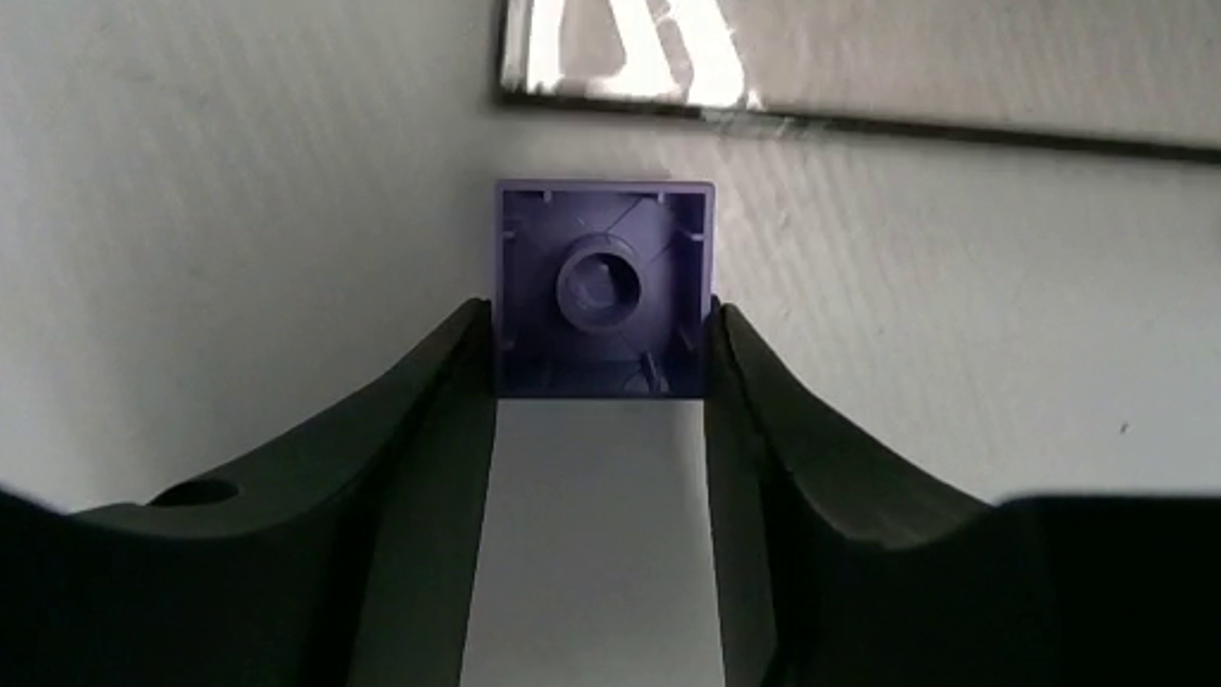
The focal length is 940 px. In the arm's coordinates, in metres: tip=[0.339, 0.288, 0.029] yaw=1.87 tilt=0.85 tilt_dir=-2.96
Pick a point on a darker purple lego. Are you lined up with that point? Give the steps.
Darker purple lego: at (602, 304)
Where the gripper would land if lowered vertically: (602, 325)
Offset right in the picture ≈ 0.000 m
Offset up in the picture ≈ 0.005 m
Picture right, in the arm's axes = (cos(yaw), sin(yaw)) = (cos(1.87), sin(1.87)) = (-0.295, 0.956)
Picture up, in the arm's axes = (-sin(yaw), cos(yaw)) = (-0.956, -0.295)
Move = offset right × picture right + offset up × picture up = 0.000 × (-0.295, 0.956) + 0.005 × (-0.956, -0.295) = (-0.005, -0.001) m
Goal = tip + move = (0.339, 0.288) + (-0.005, -0.001) = (0.334, 0.287) m
Distance to move = √((-0.005)² + (-0.001)²) = 0.005 m
Lined up (within 0.02 m)? 0.005 < 0.02, so yes
